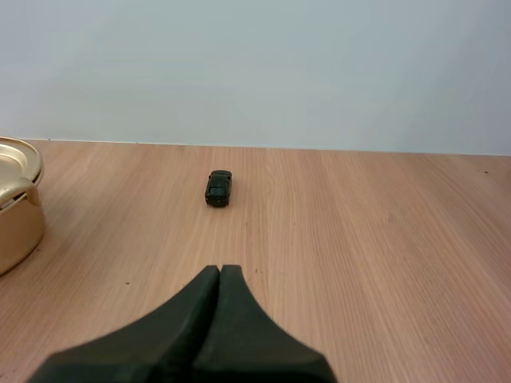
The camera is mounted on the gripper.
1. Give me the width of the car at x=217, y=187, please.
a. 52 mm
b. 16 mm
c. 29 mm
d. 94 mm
c
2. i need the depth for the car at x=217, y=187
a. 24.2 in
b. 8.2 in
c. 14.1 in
c
